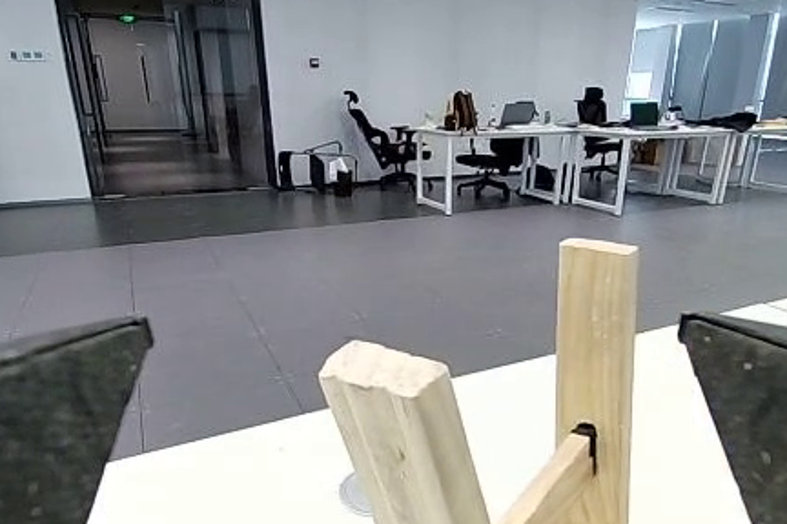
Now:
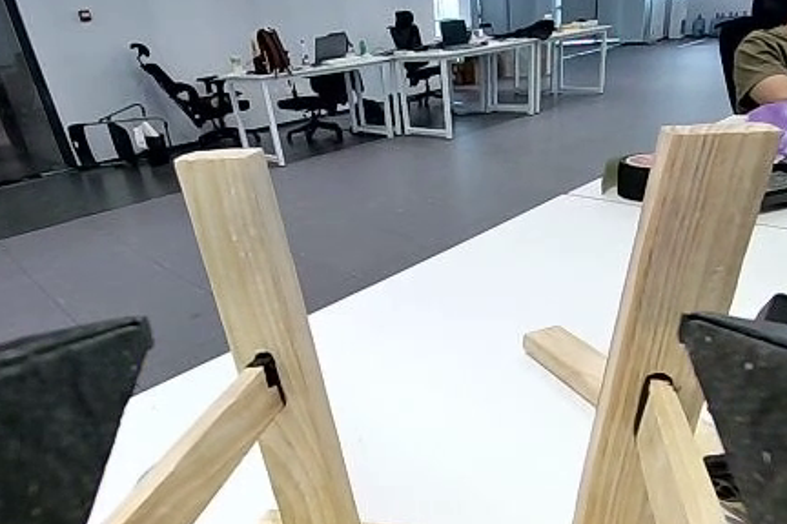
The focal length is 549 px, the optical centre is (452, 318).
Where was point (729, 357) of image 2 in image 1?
on the gripper
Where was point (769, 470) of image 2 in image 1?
on the gripper
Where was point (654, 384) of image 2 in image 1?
out of view
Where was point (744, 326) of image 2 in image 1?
on the gripper
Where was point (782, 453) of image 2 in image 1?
on the gripper
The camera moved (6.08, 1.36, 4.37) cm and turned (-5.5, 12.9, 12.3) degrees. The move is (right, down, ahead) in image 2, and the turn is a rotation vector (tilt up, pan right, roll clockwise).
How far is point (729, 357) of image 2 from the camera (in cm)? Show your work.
In image 1: it moves with the camera, so can't triangulate
Estimated depth: about 8.4 cm
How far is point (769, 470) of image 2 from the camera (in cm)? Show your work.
In image 1: it moves with the camera, so can't triangulate
Estimated depth: about 7.4 cm
